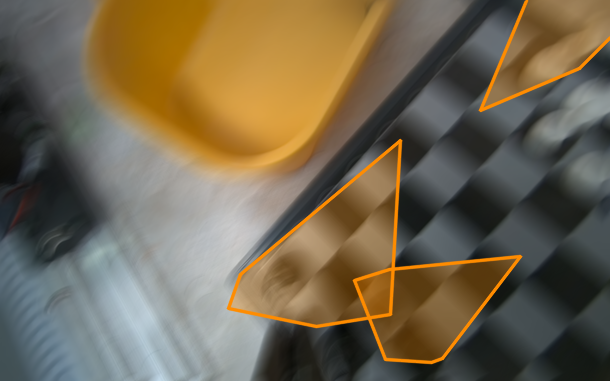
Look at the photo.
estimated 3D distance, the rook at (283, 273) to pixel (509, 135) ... 157 mm
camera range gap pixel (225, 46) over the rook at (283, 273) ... 61 mm
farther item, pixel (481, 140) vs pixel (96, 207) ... pixel (96, 207)
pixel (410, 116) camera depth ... 140 mm
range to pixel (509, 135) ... 129 mm
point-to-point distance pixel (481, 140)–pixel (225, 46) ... 209 mm
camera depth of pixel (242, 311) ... 167 mm
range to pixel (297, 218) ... 146 mm
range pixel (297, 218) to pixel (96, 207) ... 194 mm
